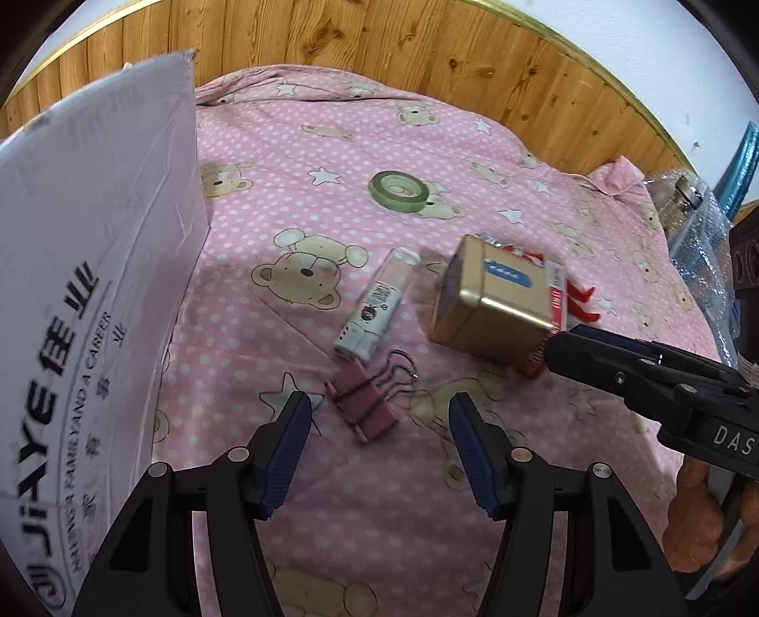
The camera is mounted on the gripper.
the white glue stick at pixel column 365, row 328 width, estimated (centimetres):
1.8
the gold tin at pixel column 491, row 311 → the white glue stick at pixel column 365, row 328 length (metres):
0.061
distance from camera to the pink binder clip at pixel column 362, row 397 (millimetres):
123
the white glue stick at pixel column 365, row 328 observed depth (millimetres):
143
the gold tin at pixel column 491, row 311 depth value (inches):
4.9
